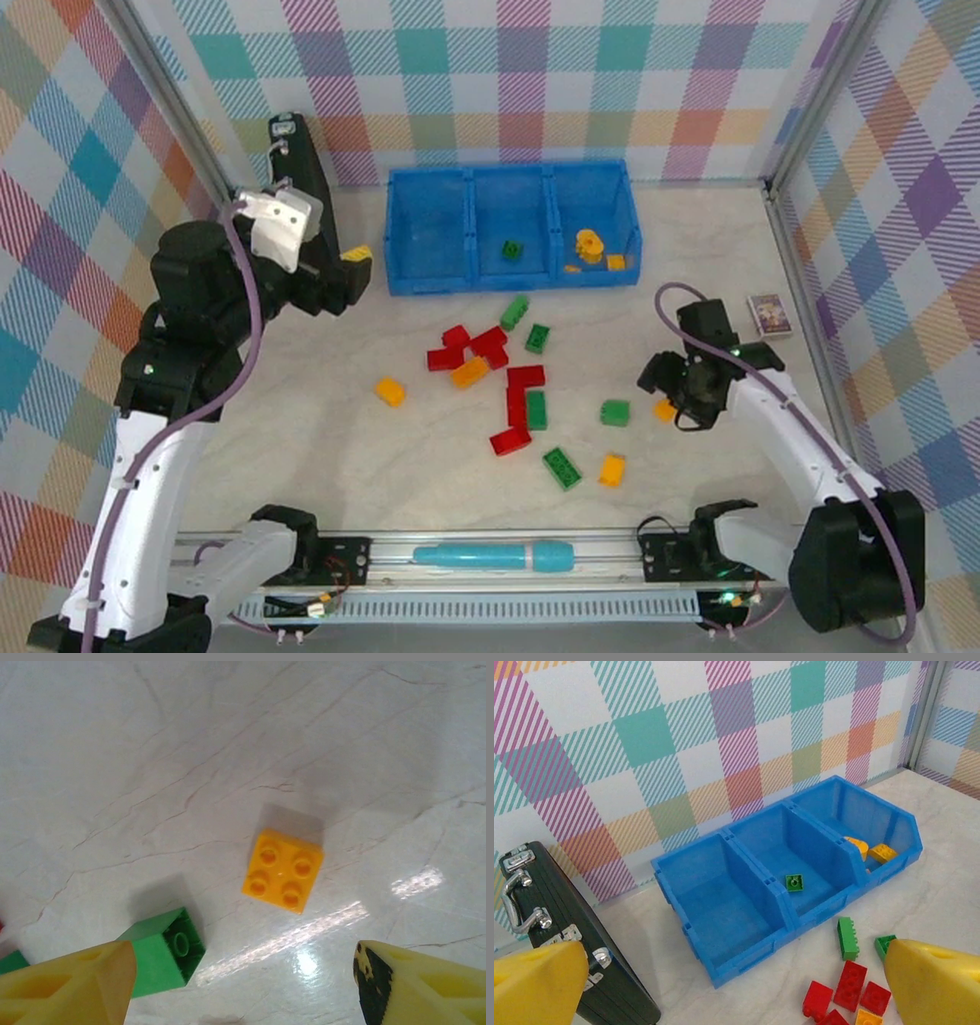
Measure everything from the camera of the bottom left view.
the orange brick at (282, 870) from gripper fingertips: 2 inches
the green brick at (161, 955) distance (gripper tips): 3 inches
